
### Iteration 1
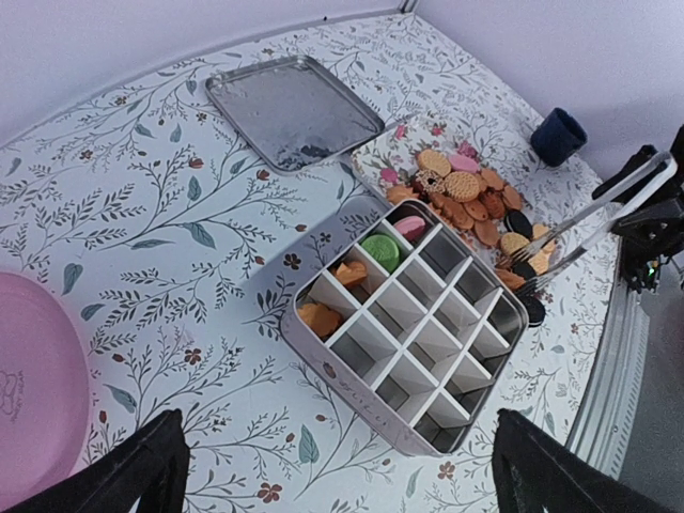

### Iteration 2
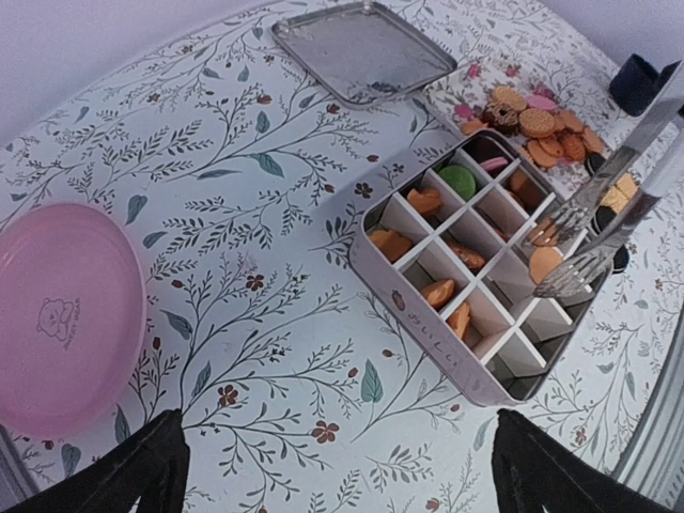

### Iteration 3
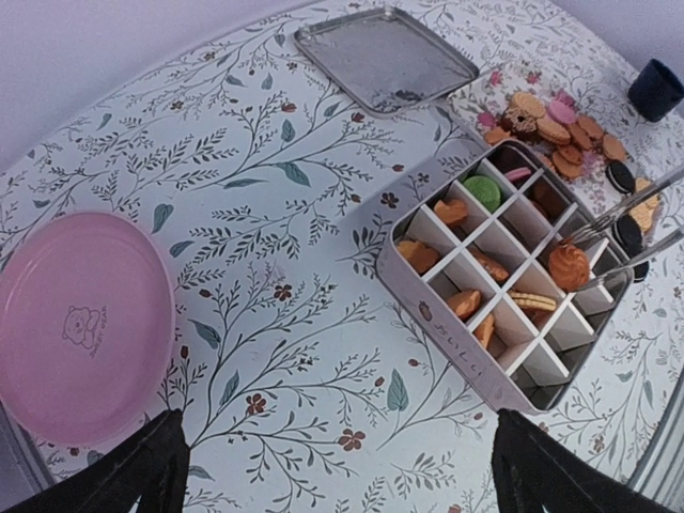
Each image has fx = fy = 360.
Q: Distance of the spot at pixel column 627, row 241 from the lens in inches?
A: 12.7
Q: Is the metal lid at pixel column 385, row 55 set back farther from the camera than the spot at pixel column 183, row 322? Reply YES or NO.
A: YES
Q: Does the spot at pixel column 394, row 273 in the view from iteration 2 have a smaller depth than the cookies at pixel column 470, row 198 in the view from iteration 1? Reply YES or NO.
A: YES
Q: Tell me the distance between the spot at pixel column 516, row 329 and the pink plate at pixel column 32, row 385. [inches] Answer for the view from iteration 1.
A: 17.7
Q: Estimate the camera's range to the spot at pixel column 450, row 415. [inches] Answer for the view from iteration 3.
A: 10.1
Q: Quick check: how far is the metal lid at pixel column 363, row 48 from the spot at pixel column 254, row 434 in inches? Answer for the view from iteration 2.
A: 17.3
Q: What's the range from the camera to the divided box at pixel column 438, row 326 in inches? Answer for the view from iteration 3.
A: 10.1
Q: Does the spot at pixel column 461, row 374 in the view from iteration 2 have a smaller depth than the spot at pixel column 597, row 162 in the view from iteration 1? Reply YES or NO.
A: YES
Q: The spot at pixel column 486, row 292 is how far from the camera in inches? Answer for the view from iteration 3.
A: 10.0
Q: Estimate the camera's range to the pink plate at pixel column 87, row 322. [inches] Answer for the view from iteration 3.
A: 10.0
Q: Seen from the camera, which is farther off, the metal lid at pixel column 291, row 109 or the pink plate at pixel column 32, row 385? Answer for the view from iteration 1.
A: metal lid
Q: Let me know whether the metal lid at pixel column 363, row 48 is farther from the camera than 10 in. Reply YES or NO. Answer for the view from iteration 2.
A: YES
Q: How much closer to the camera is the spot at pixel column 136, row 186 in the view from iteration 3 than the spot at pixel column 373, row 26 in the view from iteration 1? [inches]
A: 13.2
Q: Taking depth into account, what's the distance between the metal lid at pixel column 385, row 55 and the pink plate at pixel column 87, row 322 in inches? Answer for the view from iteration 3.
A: 17.4
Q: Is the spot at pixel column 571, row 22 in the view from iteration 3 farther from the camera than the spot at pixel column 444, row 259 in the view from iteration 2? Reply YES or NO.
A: YES
